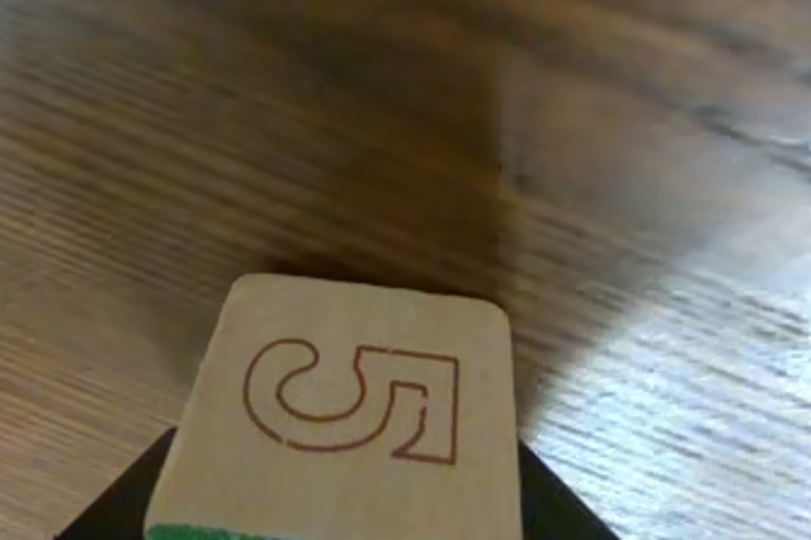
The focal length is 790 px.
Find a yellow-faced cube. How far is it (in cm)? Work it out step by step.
Position in the image: (335, 507)
Endpoints: (173, 447), (516, 447)
Size in the image = 516 − 173 = 343 px
Physical size ≈ 3.0 cm
Distance from the camera = focal length × physical size / size in the image = 790 × 3.0 / 343 = 6.9 cm
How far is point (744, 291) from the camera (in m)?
0.075
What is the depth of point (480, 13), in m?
0.067
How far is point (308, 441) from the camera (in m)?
0.068
